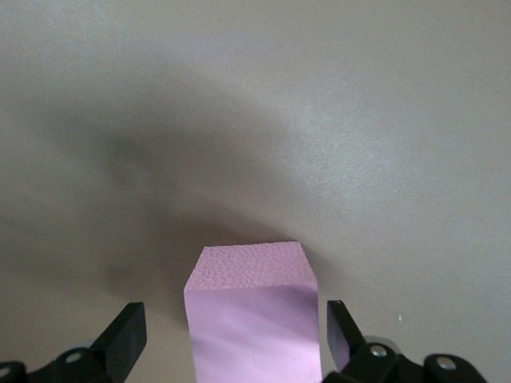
Am I, at my fingertips, closer than 3 inches to the pink block? (Y/N) -> Y.
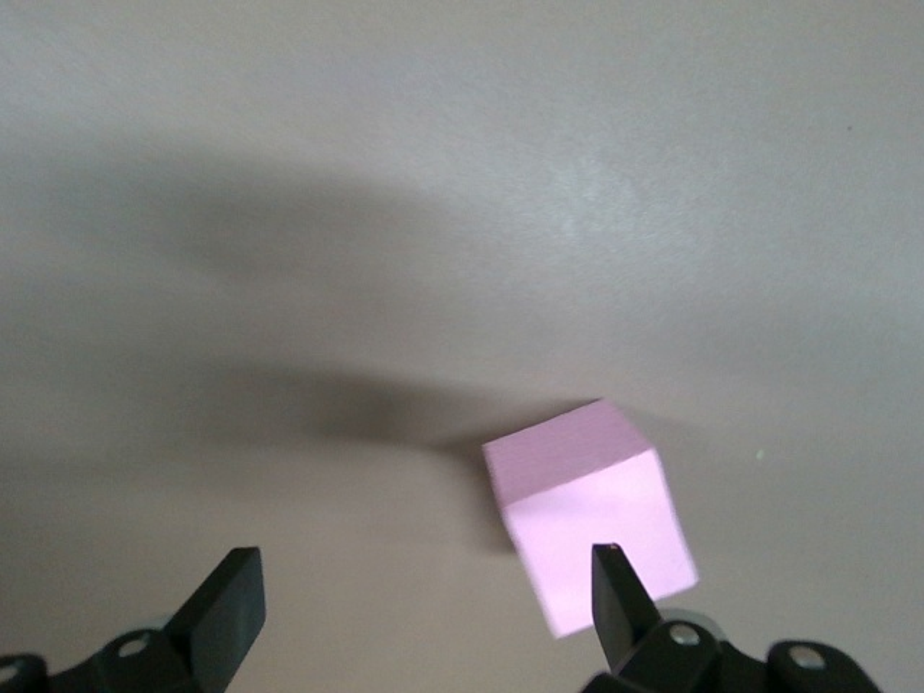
Am I, at my fingertips, closer than 1 inch to the pink block? (Y/N) -> N.
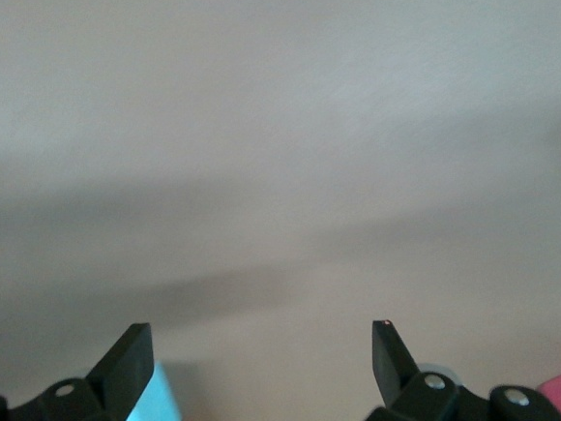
Am I, at my fingertips, closer than 10 inches to the light blue block? (Y/N) -> Y.
